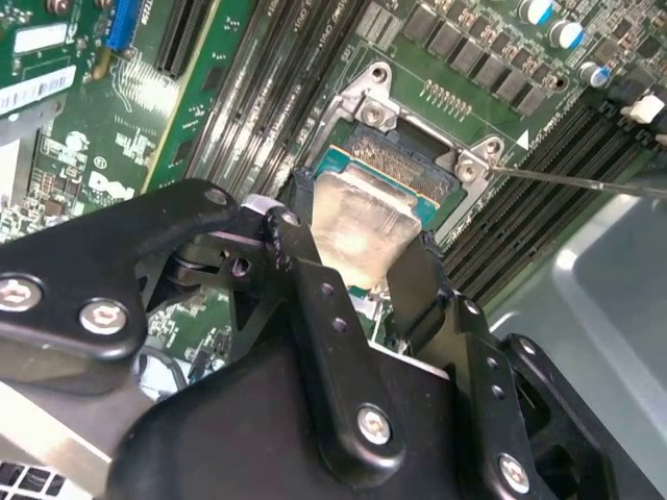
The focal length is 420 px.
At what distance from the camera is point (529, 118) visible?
0.163 meters

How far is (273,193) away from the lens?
7.05 inches

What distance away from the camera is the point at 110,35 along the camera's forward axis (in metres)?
0.136

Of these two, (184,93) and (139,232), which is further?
(184,93)

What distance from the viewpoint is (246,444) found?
0.186 ft

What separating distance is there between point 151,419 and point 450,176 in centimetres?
14.8

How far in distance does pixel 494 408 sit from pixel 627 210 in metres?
0.149

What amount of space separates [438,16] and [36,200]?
18.3cm

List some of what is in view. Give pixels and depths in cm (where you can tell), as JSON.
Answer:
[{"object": "thin lever rod", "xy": [584, 180]}, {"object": "cpu", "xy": [367, 221], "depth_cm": 14.6}]

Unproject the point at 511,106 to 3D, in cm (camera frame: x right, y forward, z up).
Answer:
(6.9, 15.8, 5.5)

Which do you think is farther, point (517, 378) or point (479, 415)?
point (517, 378)

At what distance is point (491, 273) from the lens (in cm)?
20.4

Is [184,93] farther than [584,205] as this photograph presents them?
No

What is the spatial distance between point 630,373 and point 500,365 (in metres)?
0.089

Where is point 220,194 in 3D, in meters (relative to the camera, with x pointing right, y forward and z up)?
(-0.029, 0.107, 0.014)

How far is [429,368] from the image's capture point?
0.304 feet

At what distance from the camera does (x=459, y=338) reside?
102 mm

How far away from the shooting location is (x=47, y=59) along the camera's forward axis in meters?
0.109
